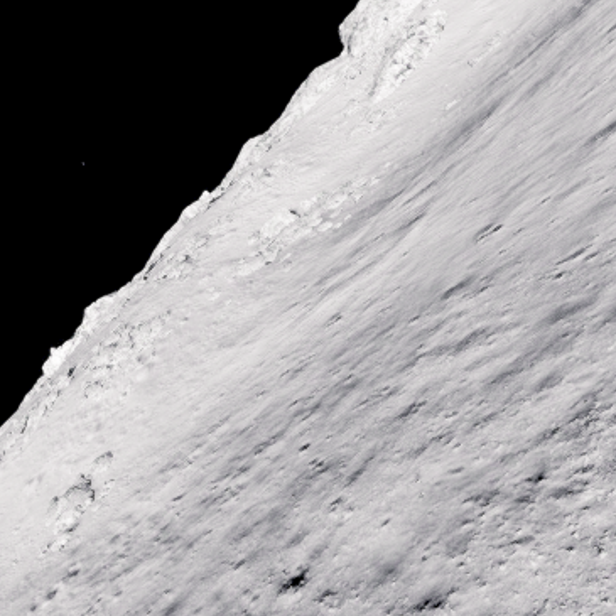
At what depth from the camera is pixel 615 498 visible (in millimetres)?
7498

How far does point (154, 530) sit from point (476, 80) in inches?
1343

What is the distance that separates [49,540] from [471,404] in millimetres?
22084

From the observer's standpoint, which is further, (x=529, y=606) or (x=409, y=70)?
(x=409, y=70)

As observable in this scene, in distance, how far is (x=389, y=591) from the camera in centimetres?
875

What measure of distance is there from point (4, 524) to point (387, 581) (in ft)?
94.0

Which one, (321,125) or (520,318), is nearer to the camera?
(520,318)

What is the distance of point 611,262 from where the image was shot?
11.6m

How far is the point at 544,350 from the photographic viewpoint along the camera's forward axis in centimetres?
1088

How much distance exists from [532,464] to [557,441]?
52 cm

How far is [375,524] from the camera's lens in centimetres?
1022

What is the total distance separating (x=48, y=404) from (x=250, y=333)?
830 inches

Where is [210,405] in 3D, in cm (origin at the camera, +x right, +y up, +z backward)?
(-454, -435, -2411)

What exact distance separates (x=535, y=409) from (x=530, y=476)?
1448mm

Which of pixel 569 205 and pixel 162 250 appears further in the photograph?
pixel 162 250

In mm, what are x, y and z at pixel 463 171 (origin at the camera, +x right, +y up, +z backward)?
(6365, 5859, -23797)

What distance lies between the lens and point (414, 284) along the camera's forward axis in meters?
17.9

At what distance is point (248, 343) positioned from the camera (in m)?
26.7

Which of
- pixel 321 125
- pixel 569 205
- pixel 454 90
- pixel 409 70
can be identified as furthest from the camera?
pixel 321 125

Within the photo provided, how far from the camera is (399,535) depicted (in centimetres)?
957

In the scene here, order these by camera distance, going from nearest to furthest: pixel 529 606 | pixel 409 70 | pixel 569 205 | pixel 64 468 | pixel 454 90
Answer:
pixel 529 606 → pixel 569 205 → pixel 64 468 → pixel 454 90 → pixel 409 70

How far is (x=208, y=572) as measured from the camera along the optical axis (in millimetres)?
13251

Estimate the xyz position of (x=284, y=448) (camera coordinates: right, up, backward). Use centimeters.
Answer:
(-79, -394, -1561)
